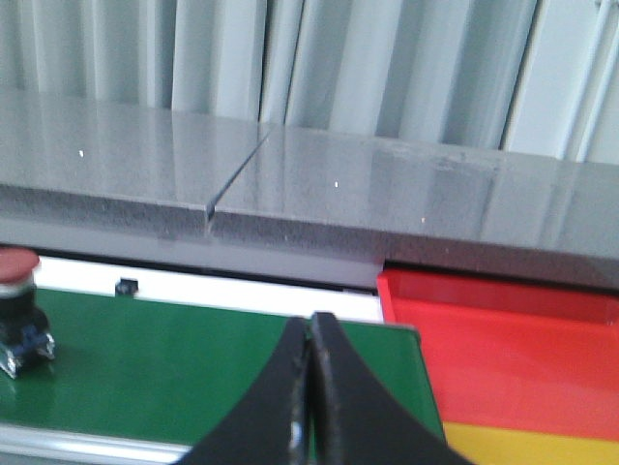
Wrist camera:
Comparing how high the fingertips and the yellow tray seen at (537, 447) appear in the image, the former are higher.
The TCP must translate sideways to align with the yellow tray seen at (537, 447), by 171 millimetres right.
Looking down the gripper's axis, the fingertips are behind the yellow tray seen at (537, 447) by 176 millimetres.
